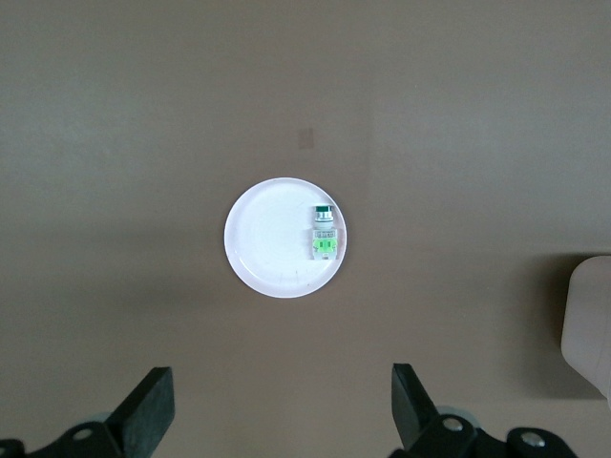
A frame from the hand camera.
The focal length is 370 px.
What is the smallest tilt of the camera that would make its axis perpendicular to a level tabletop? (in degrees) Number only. 8
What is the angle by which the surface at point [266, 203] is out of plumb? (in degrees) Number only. 88
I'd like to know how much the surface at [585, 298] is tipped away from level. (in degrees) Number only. 80
